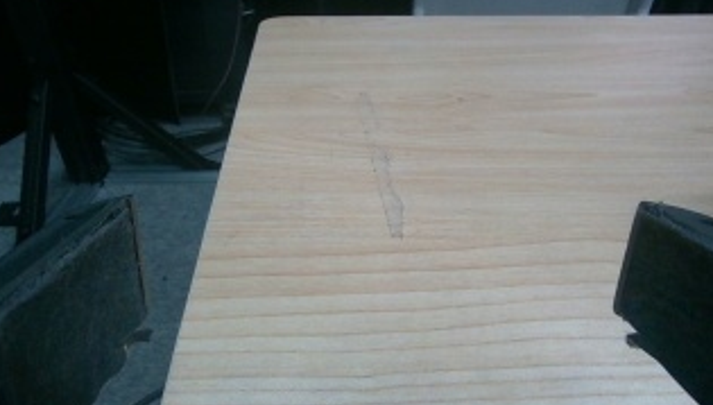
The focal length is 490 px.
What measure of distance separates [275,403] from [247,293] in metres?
0.048

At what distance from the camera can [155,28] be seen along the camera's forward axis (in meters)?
0.999

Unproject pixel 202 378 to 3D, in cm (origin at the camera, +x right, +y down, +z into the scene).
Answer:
(-4.7, 5.4, 14.7)

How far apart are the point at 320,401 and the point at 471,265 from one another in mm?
82

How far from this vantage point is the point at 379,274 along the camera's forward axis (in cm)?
18.7

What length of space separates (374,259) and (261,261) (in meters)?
0.044

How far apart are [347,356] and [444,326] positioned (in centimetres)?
3.5

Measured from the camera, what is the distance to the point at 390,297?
6.97 inches

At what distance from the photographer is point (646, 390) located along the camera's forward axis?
0.151 meters

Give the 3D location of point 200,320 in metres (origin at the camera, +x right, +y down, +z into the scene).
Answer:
(-0.054, 0.040, 0.166)

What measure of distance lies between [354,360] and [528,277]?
0.256ft

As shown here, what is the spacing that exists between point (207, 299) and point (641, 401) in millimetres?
142

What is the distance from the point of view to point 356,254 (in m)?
0.196

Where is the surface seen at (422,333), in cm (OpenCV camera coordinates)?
(2.2, 4.4, 16.4)

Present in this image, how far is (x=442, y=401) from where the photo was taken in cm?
14.3

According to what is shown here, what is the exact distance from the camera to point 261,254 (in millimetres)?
194

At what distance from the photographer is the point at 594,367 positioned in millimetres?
156

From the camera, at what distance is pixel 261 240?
7.92 inches
